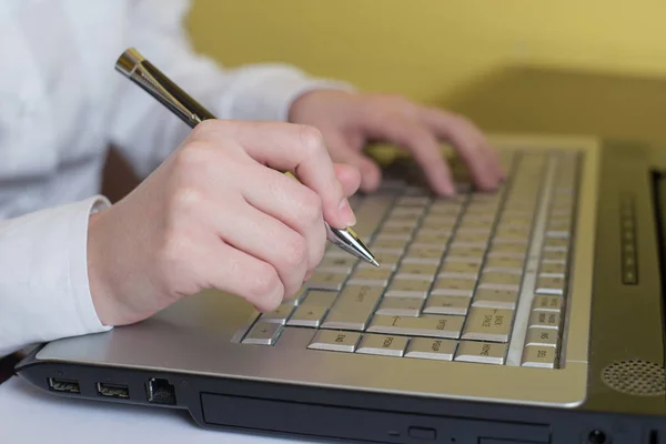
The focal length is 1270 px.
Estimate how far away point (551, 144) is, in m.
0.73
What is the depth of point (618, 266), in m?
0.54
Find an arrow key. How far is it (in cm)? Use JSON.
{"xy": [263, 333], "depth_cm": 48.4}
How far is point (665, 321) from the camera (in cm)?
49.0
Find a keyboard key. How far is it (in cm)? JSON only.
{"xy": [419, 325], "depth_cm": 48.4}
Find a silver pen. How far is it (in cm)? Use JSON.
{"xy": [200, 114], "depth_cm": 52.9}
